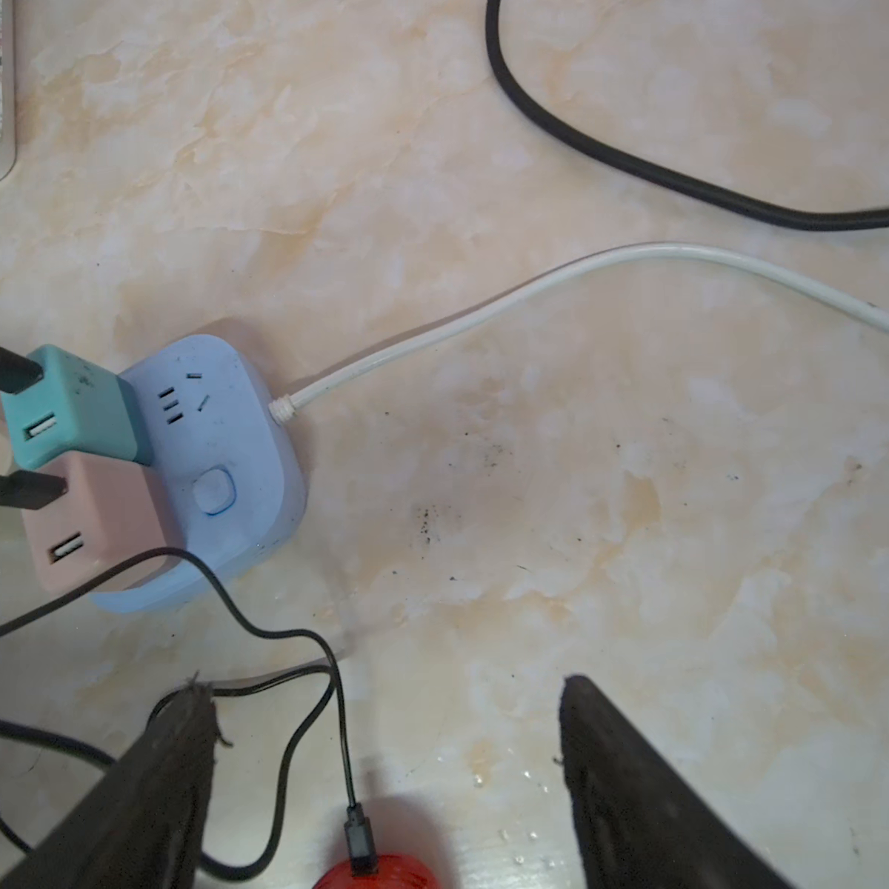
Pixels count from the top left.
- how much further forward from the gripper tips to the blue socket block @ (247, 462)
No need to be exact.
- 12 cm
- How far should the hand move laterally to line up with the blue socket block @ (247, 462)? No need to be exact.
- left by 6 cm
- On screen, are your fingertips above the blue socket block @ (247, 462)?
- no
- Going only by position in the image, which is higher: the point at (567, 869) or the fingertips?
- the fingertips
